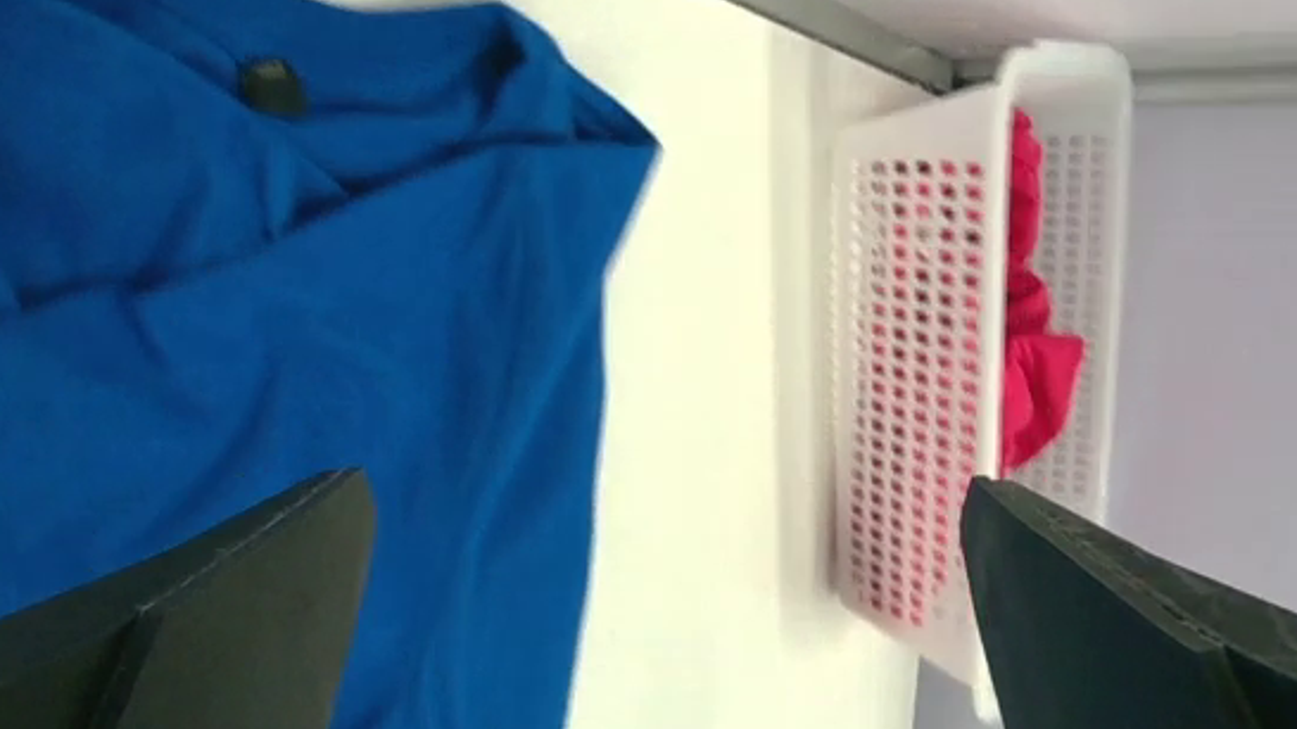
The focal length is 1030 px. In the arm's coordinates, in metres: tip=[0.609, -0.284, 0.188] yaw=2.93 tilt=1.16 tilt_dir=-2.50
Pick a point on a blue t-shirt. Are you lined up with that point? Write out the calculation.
Blue t-shirt: pixel (153, 298)
Going straight down, the gripper lands at: (94, 402)
Gap right in the image ~ 0.015 m
Gap up in the image ~ 0.025 m
Image right, in the arm's axes = (cos(yaw), sin(yaw)) = (cos(2.93), sin(2.93)) = (-0.978, 0.210)
Image up, in the arm's axes = (-sin(yaw), cos(yaw)) = (-0.210, -0.978)
Move = gap right * image right + gap up * image up = 0.015 * (-0.978, 0.210) + 0.025 * (-0.210, -0.978) = (-0.020, -0.021) m
New position = tip + move = (0.609, -0.284) + (-0.020, -0.021) = (0.589, -0.305) m
Distance to move = sqrt((-0.020)**2 + (-0.021)**2) = 0.029 m
Lined up (within 0.02 m)? 0.029 >= 0.02, so no
